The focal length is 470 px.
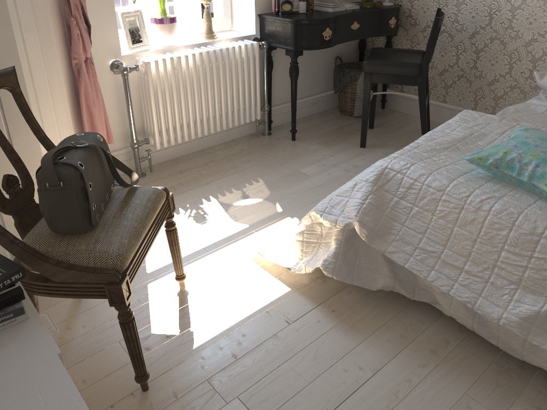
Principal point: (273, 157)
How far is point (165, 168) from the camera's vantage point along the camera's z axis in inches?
113

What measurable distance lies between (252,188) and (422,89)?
1.19m

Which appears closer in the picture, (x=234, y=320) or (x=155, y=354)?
(x=155, y=354)

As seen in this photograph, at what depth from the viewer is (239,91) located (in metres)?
3.03

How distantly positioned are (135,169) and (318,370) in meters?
1.69

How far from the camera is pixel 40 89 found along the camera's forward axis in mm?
1818

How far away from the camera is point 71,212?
1313 mm

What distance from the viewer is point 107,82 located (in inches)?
102

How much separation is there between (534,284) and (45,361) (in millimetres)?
1296

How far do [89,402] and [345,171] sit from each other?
1835 millimetres

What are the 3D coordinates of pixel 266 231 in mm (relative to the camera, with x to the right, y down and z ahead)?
(-32, 352, 2243)

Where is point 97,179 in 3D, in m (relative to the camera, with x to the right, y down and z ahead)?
(-0.52, 0.07, 1.41)

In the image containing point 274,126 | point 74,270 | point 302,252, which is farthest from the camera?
point 274,126

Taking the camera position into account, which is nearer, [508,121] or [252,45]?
[508,121]

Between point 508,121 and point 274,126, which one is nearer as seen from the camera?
point 508,121

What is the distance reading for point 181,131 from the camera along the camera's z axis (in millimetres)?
2859

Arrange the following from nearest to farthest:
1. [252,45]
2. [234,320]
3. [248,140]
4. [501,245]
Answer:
[501,245] < [234,320] < [252,45] < [248,140]

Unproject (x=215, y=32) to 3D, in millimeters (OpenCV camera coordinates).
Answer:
(-404, -865, 3252)

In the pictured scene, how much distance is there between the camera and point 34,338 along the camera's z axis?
1060 mm

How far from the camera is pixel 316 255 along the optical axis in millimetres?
1837

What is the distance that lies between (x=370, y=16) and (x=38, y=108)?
231 centimetres

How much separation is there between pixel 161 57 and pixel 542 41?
229 centimetres

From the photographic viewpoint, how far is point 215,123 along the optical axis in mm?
2996
